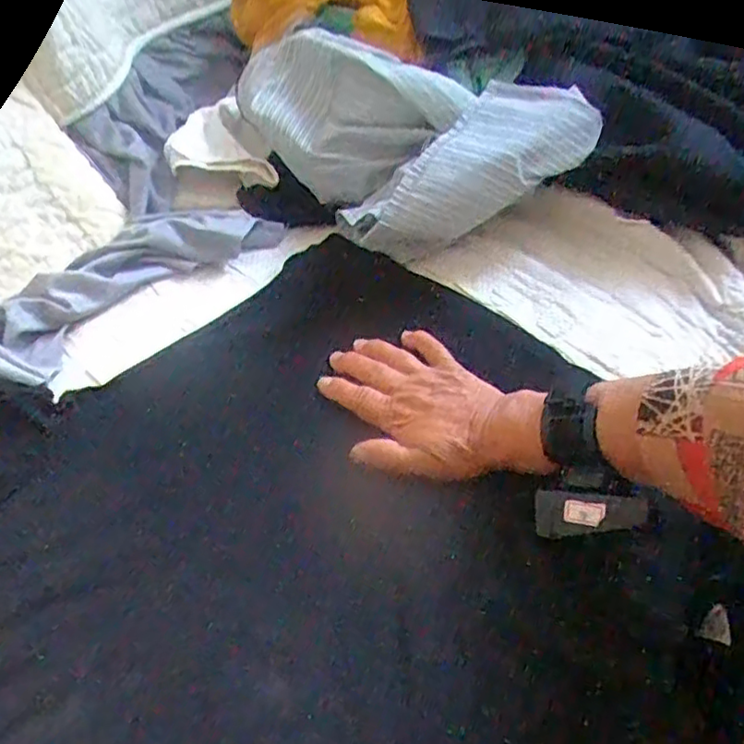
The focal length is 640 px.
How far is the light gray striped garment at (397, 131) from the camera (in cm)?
59.1
